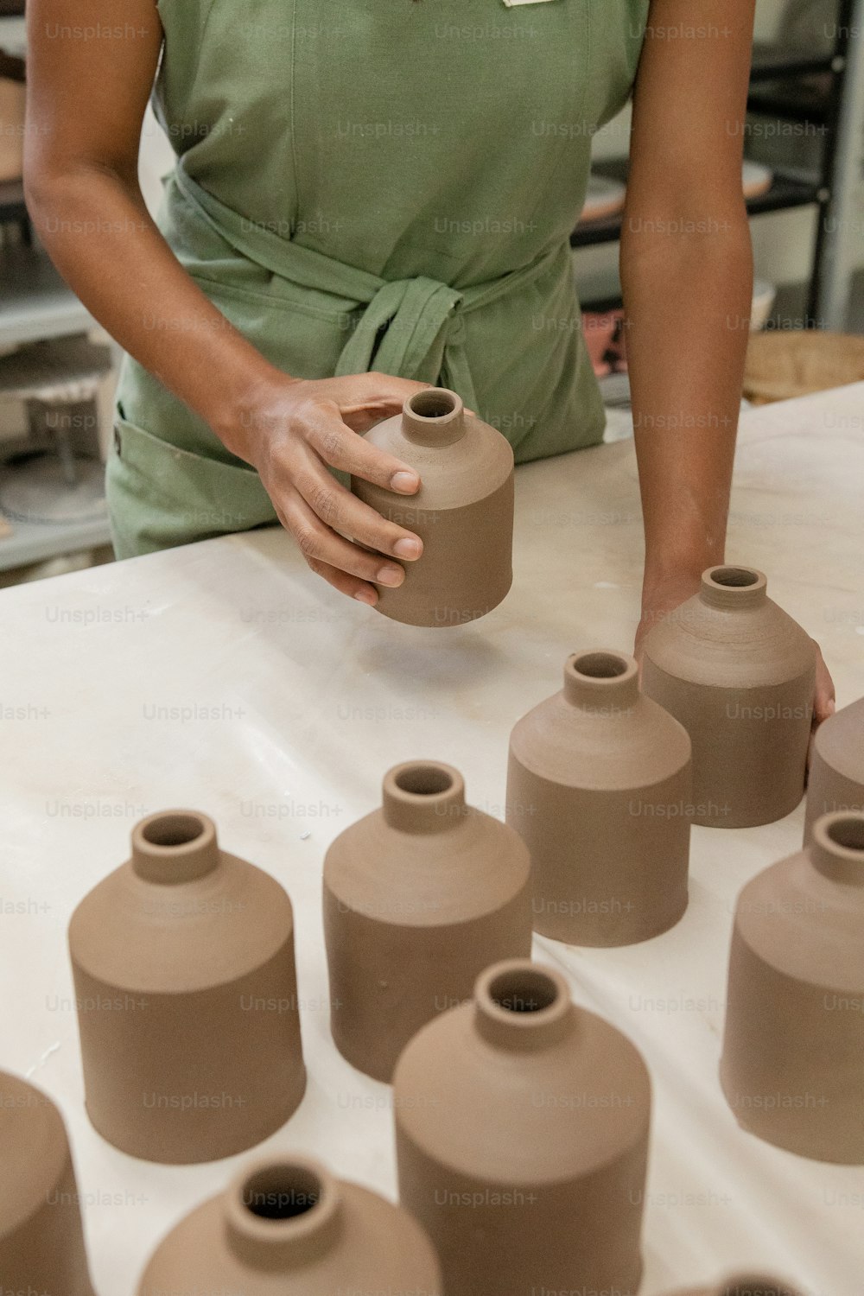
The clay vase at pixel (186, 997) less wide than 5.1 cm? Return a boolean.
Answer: False
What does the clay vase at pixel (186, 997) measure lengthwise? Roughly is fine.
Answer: 16 cm
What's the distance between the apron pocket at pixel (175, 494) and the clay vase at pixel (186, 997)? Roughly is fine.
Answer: 56 cm
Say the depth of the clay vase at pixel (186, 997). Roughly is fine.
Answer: 95 cm
